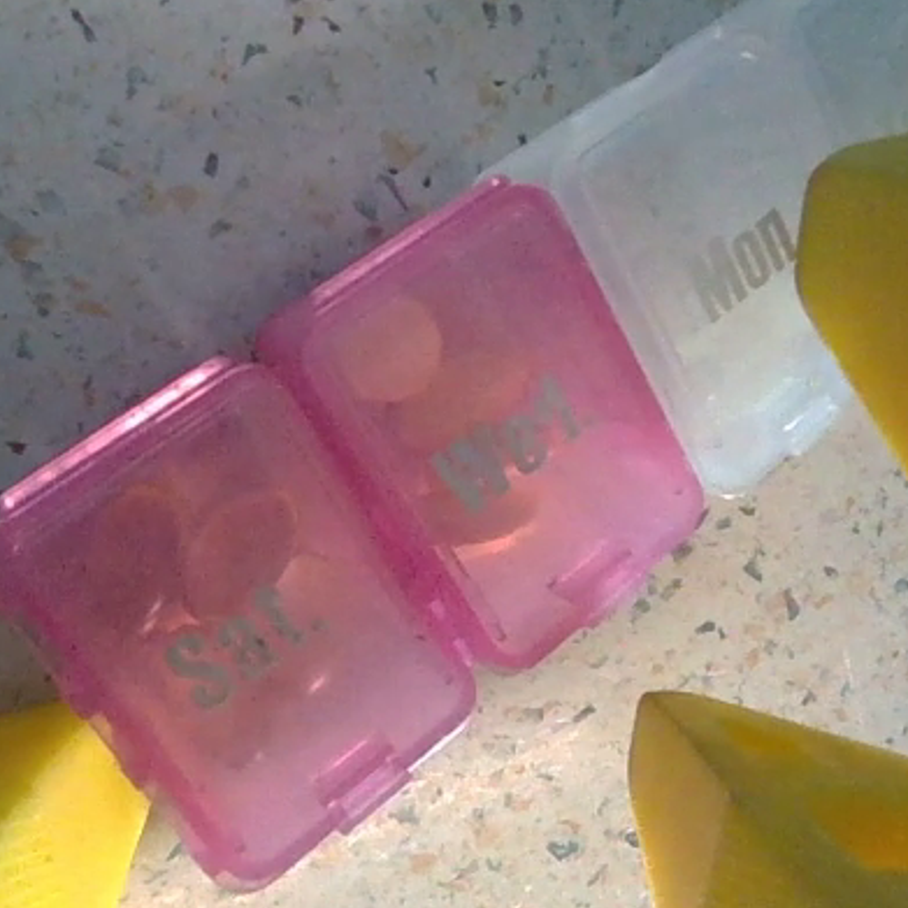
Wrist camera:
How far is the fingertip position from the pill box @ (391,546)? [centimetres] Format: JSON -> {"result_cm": 2.6}
